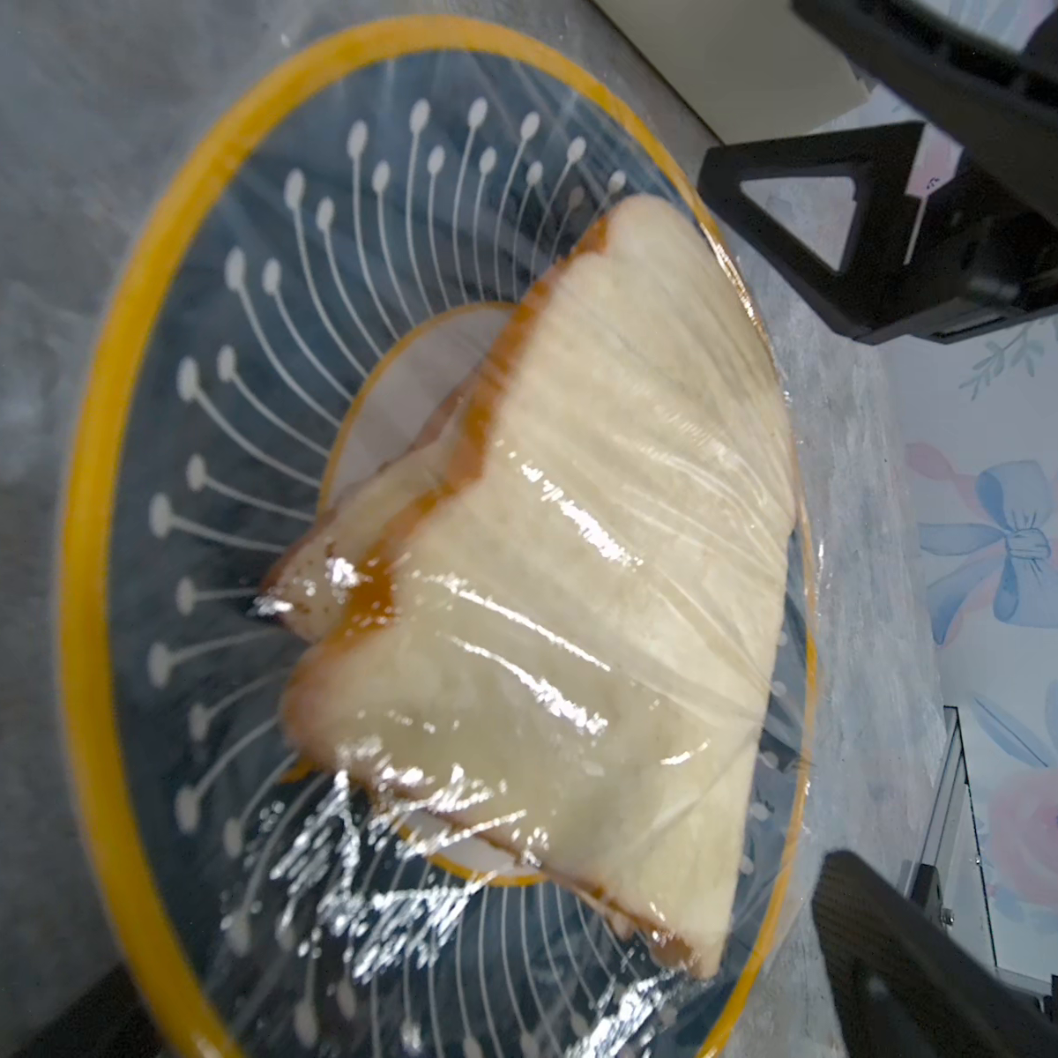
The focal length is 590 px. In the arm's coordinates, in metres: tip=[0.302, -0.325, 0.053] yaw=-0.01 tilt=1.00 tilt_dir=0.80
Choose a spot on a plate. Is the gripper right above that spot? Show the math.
Plate: at (401, 949)
Spot straight below the gripper: (524, 864)
Offset right in the picture: about -0.008 m
Offset up in the picture: about -0.016 m
Picture right, in the arm's axes = (cos(yaw), sin(yaw)) = (cos(-0.01), sin(-0.01)) = (1.000, -0.010)
Picture up, in the arm's axes = (-sin(yaw), cos(yaw)) = (0.010, 1.000)
Move = offset right * picture right + offset up * picture up = -0.008 * (1.000, -0.010) + (-0.016) * (0.010, 1.000) = (-0.008, -0.016) m
Goal = tip + move = (0.302, -0.325) + (-0.008, -0.016) = (0.294, -0.341) m
Distance to move = sqrt((-0.008)^2 + (-0.016)^2) = 0.018 m
Lined up (within 0.02 m)? 0.018 < 0.02, so yes
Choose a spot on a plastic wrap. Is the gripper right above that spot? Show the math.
Plastic wrap: at (454, 622)
Spot straight below the gripper: (524, 864)
Offset right in the picture: about -0.016 m
Offset up in the picture: about 0.037 m
Picture right, in the arm's axes = (cos(yaw), sin(yaw)) = (cos(-0.01), sin(-0.01)) = (1.000, -0.010)
Picture up, in the arm's axes = (-sin(yaw), cos(yaw)) = (0.010, 1.000)
Move = offset right * picture right + offset up * picture up = -0.016 * (1.000, -0.010) + 0.037 * (0.010, 1.000) = (-0.016, 0.037) m
Goal = tip + move = (0.302, -0.325) + (-0.016, 0.037) = (0.286, -0.288) m
Distance to move = sqrt((-0.016)^2 + 0.037^2) = 0.040 m
Lined up (within 0.02 m)? 0.040 >= 0.02, so no
